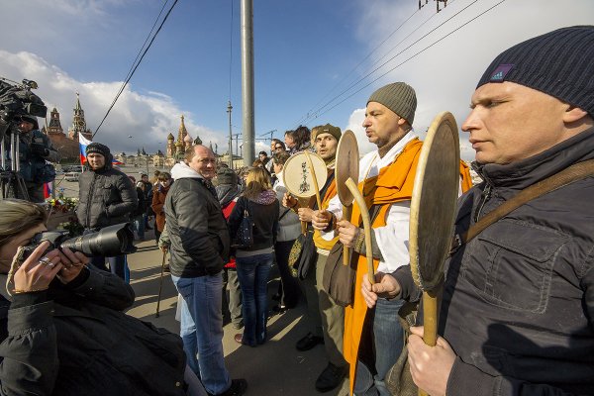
Operator: 1.2 meters: is the orange scarf located at 383,196 wider than that? Write 1 for yes and 0 for no.
Robot: 0
Operator: How far is the orange scarf located at 383,196 from the knit beanie hat located at 397,99? Answer in a sentence.
Robot: The vector from the orange scarf located at 383,196 to the knit beanie hat located at 397,99 has a length of 0.51 meters.
Operator: How long is the handbag located at 245,230 please? Answer in a sentence.
Robot: The object referred to as the handbag located at 245,230 is roughly 0.35 meters long.
Operator: i need the depth for the knit beanie hat located at 397,99
Answer in a sentence.
Robot: From the viewpoint of this photo, the knit beanie hat located at 397,99 is 1.64 meters away.
